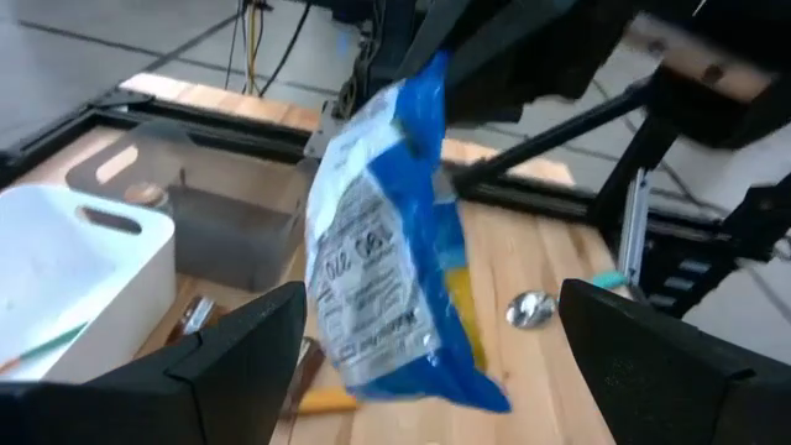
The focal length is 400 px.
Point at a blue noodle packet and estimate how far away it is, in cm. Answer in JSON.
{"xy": [383, 228], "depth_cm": 10.4}
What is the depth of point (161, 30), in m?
3.149
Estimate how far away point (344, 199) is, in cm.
11.1
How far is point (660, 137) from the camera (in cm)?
50.2
